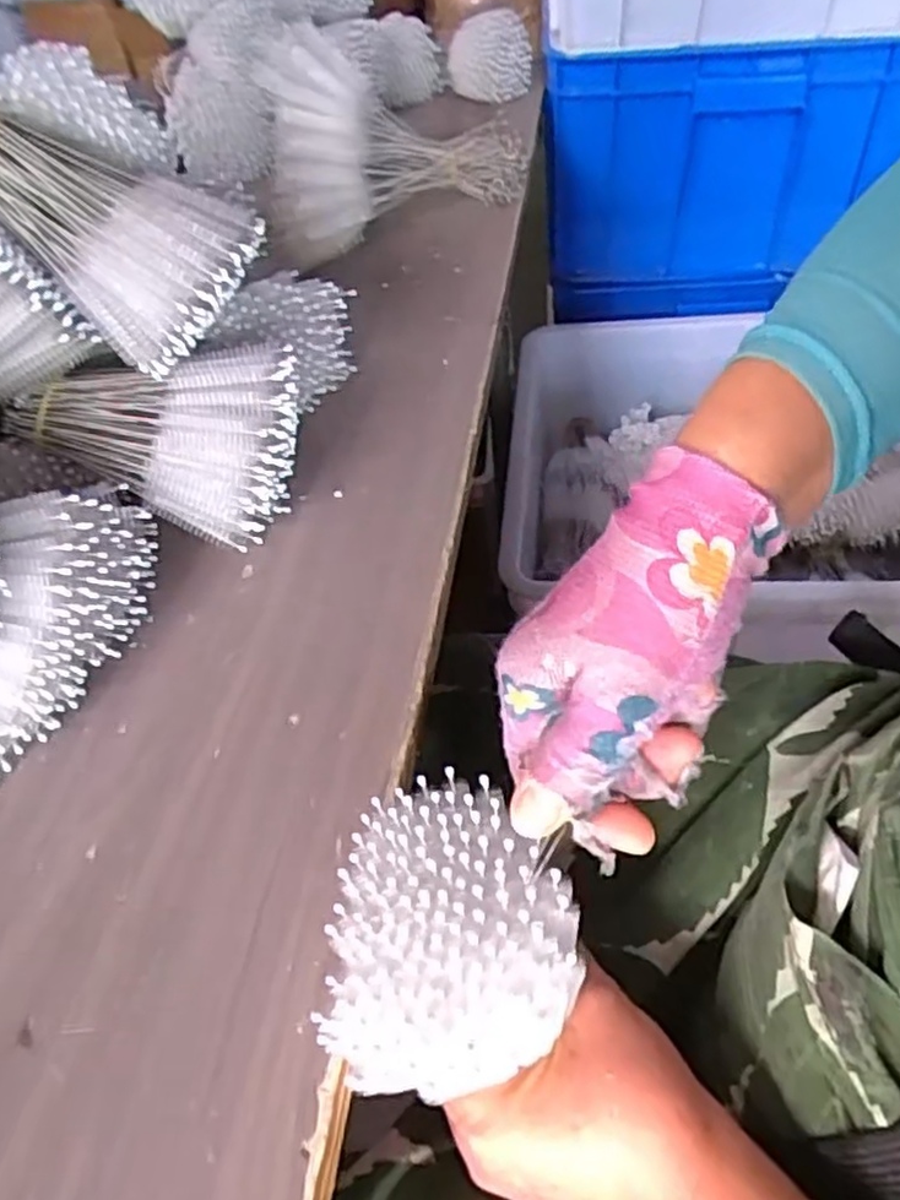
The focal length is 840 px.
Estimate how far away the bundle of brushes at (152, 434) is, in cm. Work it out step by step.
Edges: (5, 423), (300, 423)
Physical span ≈ 15.7 cm
Span in pixels = 300 - 5 = 295 px
Distance = focal length · physical span / span in pixels = 840 · 15.7 / 295 = 44.7 cm
